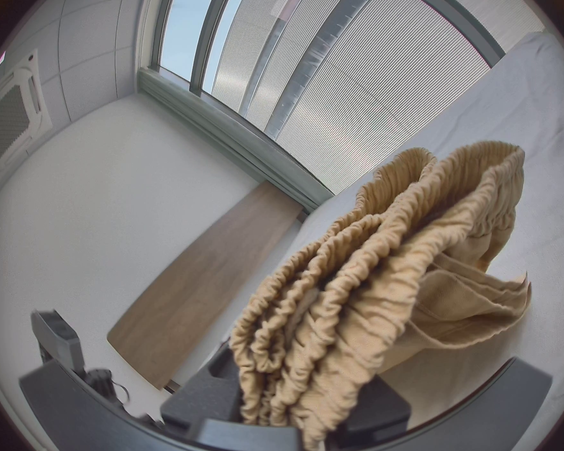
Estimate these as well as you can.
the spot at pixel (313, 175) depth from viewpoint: 1245 millimeters
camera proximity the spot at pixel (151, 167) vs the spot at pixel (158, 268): the spot at pixel (158, 268)
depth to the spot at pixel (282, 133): 1164 millimeters
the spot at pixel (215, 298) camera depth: 815 millimeters
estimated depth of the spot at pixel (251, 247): 1040 millimeters
